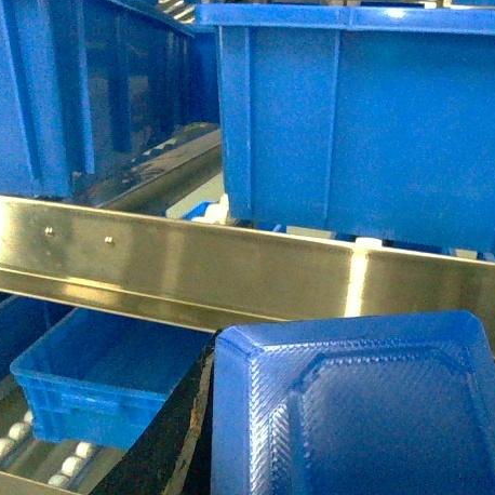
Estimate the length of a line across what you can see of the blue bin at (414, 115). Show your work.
Actual size ~ 17.0 cm
Edge pixels: (411, 242), (417, 10)
Apparent size = sqrt((417 - 411)**2 + (242 - 10)**2) = 232 px
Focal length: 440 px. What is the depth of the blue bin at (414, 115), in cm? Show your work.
Depth = focal length * actual size / apparent size = 440 * 17.0 / 232 = 32.2 cm
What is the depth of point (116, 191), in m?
0.44
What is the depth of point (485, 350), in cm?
7.2
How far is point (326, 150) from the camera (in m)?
0.34
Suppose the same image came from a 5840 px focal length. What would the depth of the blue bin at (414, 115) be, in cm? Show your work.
Depth = focal length * actual size / apparent size = 5840 * 17.0 / 232 = 427.9 cm
